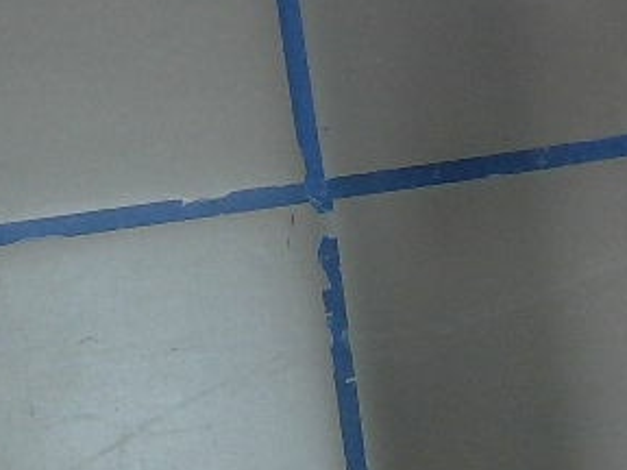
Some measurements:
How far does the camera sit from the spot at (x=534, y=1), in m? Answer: 0.463 m
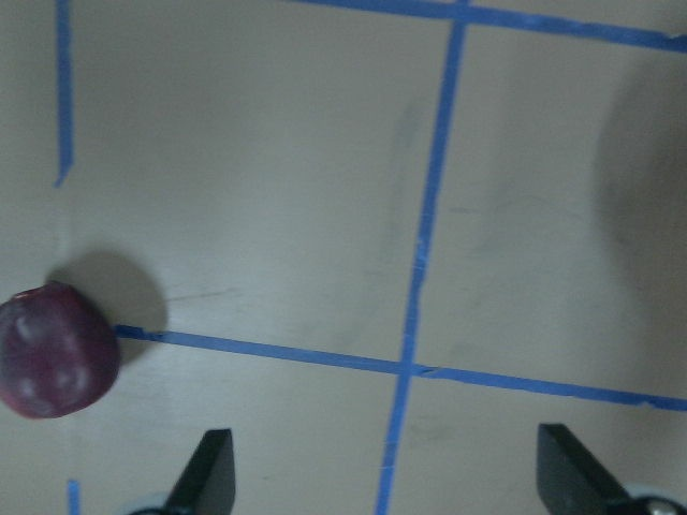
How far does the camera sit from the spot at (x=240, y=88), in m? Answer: 0.312 m
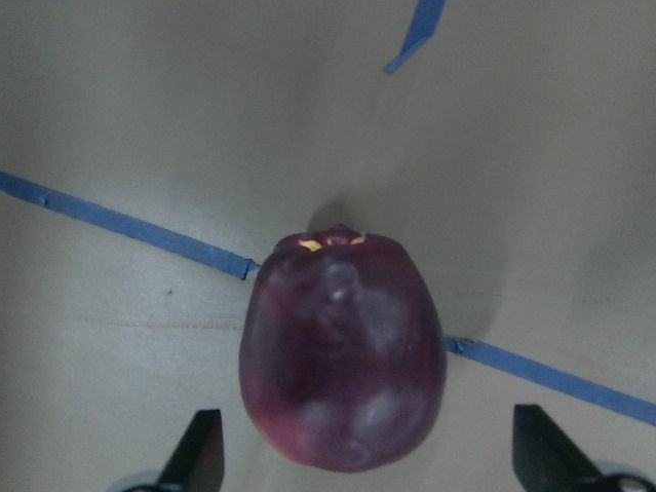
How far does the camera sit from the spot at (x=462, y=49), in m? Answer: 0.184 m
